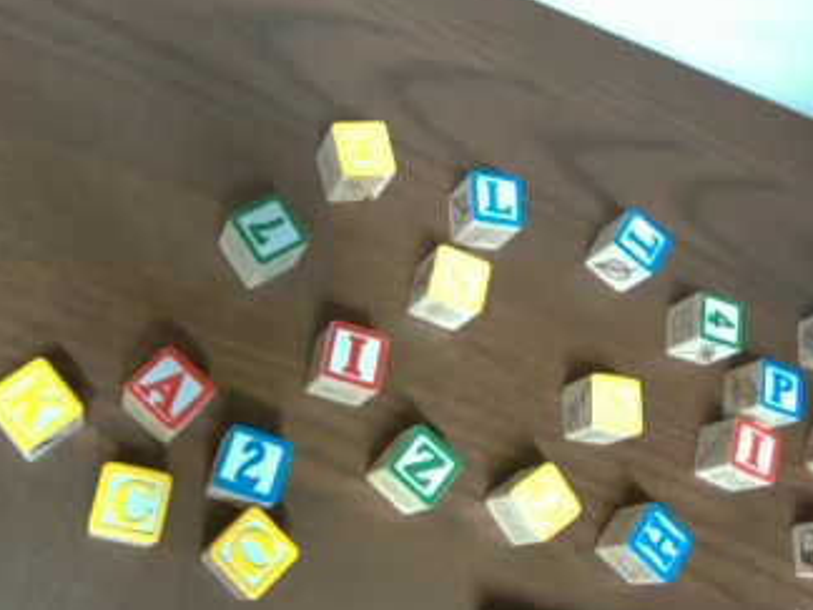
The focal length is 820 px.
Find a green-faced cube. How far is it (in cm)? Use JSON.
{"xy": [415, 470], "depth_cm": 38.7}
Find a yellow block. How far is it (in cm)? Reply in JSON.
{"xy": [136, 490], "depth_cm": 34.7}
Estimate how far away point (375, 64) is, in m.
0.475
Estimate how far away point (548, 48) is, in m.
0.518
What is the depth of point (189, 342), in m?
0.401
